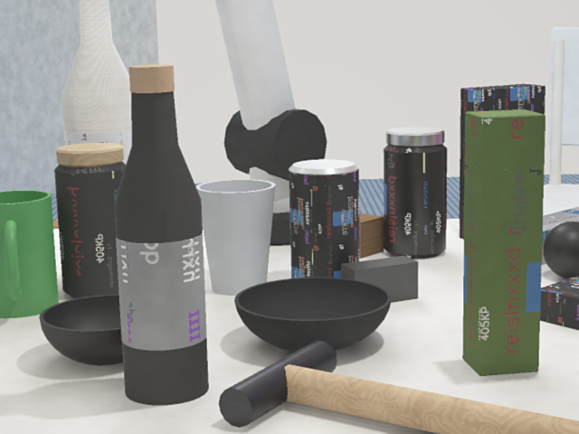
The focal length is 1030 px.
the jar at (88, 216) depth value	95.1 centimeters
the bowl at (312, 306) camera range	88.4 centimeters
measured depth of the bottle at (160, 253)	69.0 centimeters
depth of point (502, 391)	72.2 centimeters
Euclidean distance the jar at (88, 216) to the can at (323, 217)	21.7 centimeters
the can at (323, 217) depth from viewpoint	94.7 centimeters
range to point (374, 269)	93.0 centimeters
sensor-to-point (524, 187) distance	72.9 centimeters
